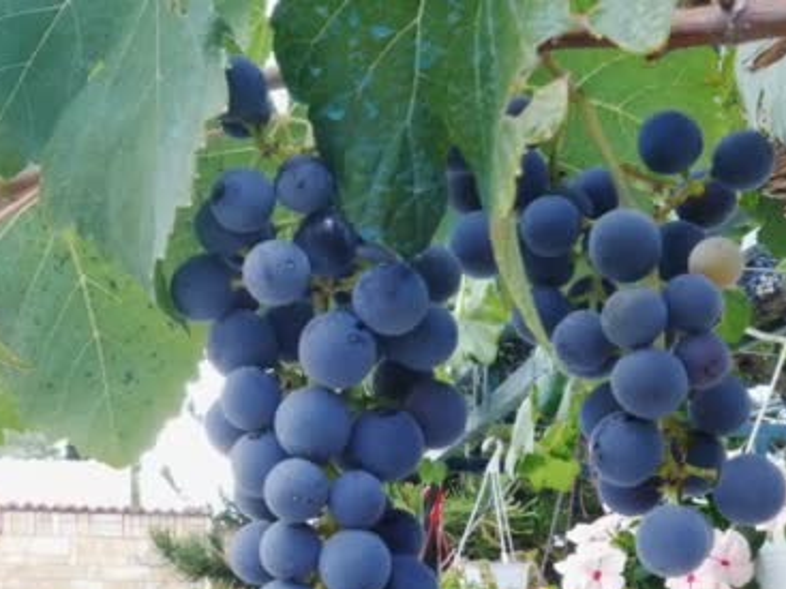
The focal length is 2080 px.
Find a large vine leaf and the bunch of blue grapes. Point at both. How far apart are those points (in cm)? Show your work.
Large vine leaf: at (61, 333), depth: about 68.2 cm
Bunch of blue grapes: at (643, 328), depth: about 55.1 cm
Gap across the image: about 17.1 cm
Depth gap = 68.2 - 55.1 = 13.1 cm
Straight-line distance = sqrt(gap across the image^2 + depth gap^2) = sqrt(17.1^2 + 13.1^2) = 21.5 cm
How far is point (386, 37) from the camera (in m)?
0.51
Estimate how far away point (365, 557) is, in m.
0.52
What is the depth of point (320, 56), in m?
0.50
